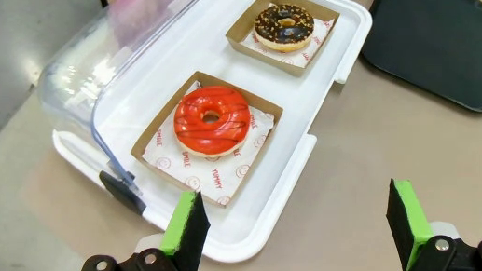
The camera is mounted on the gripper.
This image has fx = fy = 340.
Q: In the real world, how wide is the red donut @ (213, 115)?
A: about 0.090 metres
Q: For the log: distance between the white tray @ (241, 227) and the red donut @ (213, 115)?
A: about 0.137 metres
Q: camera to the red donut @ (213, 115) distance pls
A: about 0.400 metres
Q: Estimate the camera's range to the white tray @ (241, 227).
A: about 0.355 metres
